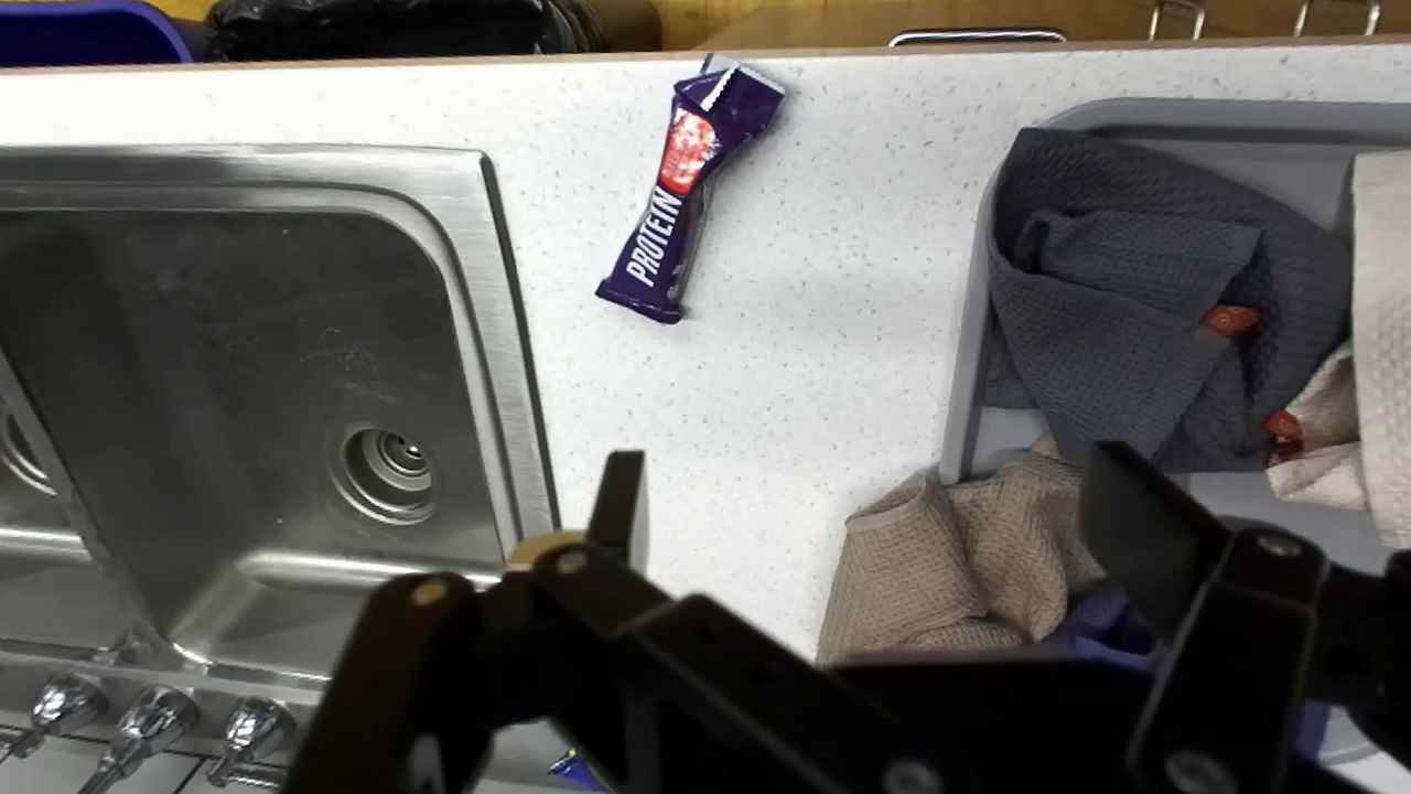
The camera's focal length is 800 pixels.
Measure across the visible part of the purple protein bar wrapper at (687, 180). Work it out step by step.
Physical size ≈ 14.1 cm
Endpoints: (629, 307), (741, 65)
Apparent size = √((741 - 629)² + (307 - 65)²) = 267 px
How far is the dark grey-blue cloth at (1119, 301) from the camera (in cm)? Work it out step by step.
Physical size ≈ 16.0 cm
Endpoints: (990, 288), (1346, 324)
Apparent size = √((1346 - 990)² + (324 - 288)²) = 358 px
Distance from the camera = focal length · physical size / apparent size = 800 · 16.0 / 358 = 35.8 cm
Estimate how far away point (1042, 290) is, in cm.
37.3
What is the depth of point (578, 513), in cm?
55.2
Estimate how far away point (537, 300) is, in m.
0.477
